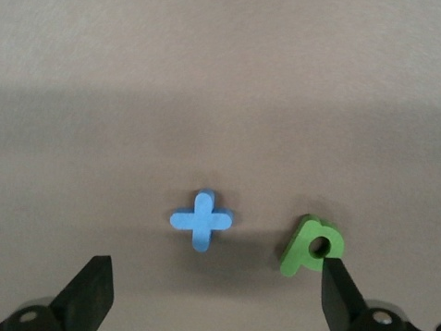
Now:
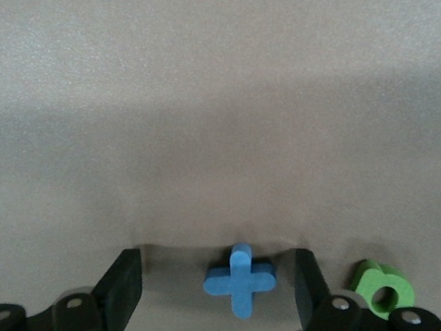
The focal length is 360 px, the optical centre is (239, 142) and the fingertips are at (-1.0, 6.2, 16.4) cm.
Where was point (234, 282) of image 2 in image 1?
[197, 219]
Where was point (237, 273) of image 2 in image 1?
[199, 211]
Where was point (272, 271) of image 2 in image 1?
[229, 213]
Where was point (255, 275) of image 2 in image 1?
[215, 215]
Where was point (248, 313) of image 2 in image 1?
[205, 247]
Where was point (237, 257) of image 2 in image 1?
[201, 198]
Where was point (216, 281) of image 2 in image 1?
[181, 217]
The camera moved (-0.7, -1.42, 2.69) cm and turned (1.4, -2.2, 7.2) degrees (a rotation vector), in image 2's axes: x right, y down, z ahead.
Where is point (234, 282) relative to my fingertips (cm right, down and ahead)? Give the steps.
In image 1: (197, 219)
Lens distortion: small
Corrected for the turn = (197, 219) rotated by (-1.4, 2.2, -7.2) degrees = (221, 232)
Shift in y = 232 - 282 = -50 px
Pixels from centre = 232 - 142 = 90 px
Depth = (focal length * move down - pixels from centre * move ahead) / shift = (360 * (-1.42) - 90 * 2.69) / (-50) = (-511.2 - 242.1) / (-50) = -753.3 / (-50) = 15.1 cm
Right of the camera = (x - centre x) * depth / focal length = (234 - 239) * 15.1 / 360 = -0.2 cm
Down from the camera = (y - centre y) * depth / focal length = (282 - 142) * 15.1 / 360 = 5.9 cm
From the fingertips = (right, down, depth) - fingertips = (-0.2, 5.9, 15.1) - (-1.0, 6.2, 16.4) = (0.8, -0.3, -1.3) cm
Would closing now pinch that exact spot? yes
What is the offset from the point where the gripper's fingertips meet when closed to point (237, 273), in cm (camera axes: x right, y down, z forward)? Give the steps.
In image 1: (199, 211)
Lens distortion: small
Corrected for the turn = (199, 211) rotated by (-1.4, 2.2, -7.2) degrees = (222, 224)
Shift in y = 224 - 273 = -49 px
Pixels from centre = 224 - 142 = 82 px
Depth = (focal length * move down - pixels from centre * move ahead) / shift = (360 * (-1.42) - 82 * 2.69) / (-49) = (-511.2 - 220.58) / (-49) = -731.78 / (-49) = 14.9 cm
Right of the camera = (x - centre x) * depth / focal length = (237 - 239) * 14.9 / 360 = -0.1 cm
Down from the camera = (y - centre y) * depth / focal length = (273 - 142) * 14.9 / 360 = 5.4 cm
From the fingertips = (right, down, depth) - fingertips = (-0.1, 5.4, 14.9) - (-1.0, 6.2, 16.4) = (0.9, -0.8, -1.5) cm
Would closing now pinch that exact spot? yes
